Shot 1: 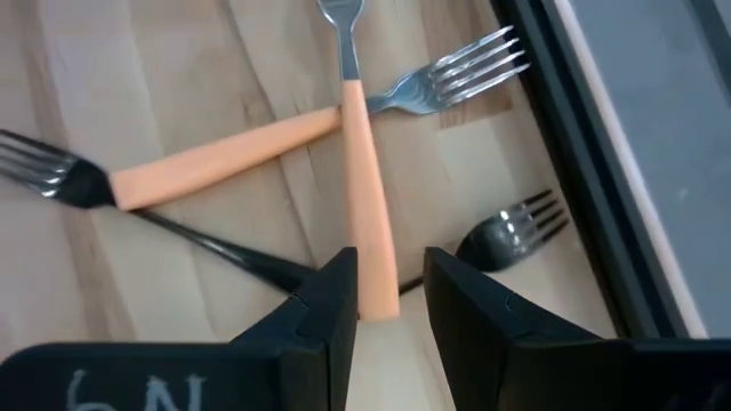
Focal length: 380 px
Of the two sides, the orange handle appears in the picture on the left.
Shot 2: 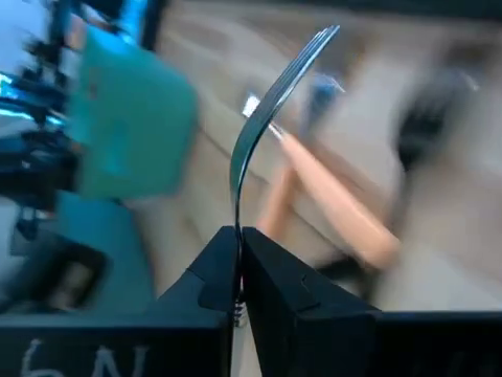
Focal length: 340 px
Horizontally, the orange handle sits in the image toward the right.
